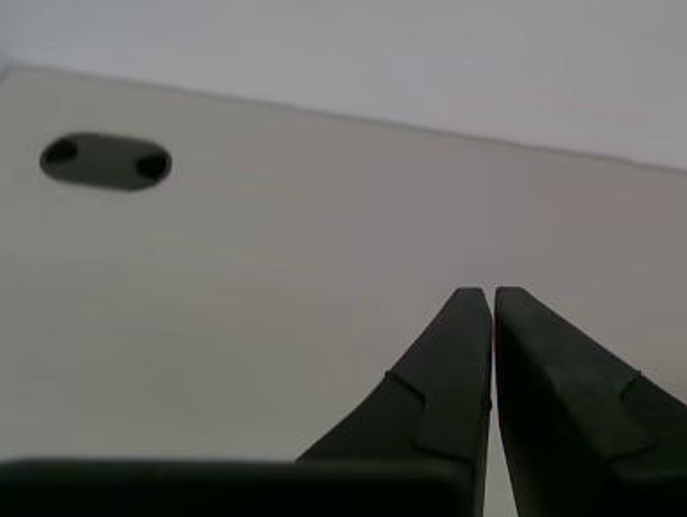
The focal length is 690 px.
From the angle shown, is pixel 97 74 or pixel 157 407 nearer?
pixel 157 407

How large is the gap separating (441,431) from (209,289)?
17.15 inches

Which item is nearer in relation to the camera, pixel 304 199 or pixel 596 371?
pixel 596 371

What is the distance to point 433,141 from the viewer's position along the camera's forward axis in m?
0.610

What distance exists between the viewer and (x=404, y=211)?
54.9cm

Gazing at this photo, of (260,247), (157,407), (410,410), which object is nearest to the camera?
(410,410)

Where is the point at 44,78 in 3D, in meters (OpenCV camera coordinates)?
(-0.257, -0.157, 0.620)

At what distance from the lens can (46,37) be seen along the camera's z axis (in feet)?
1.881

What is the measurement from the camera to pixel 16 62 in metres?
0.593

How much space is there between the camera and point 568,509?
0.221ft

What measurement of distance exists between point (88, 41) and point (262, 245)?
22.9 cm

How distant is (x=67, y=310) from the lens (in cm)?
46.8

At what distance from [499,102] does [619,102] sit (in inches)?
4.10

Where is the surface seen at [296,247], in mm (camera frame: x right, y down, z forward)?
(-34, -9, 517)

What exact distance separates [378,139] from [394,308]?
18.0 cm

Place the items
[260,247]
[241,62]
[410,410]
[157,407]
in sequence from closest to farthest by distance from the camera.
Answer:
[410,410], [157,407], [260,247], [241,62]

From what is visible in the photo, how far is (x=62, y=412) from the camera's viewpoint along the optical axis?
42.3cm

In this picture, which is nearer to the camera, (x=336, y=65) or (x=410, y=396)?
(x=410, y=396)

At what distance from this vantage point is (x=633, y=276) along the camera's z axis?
52.5cm

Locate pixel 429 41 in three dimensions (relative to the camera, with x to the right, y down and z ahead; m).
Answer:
(0.069, -0.175, 0.545)

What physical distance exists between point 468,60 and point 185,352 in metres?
0.315

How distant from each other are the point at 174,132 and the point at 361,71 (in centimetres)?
16.3

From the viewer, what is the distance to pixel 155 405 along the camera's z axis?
0.429 metres
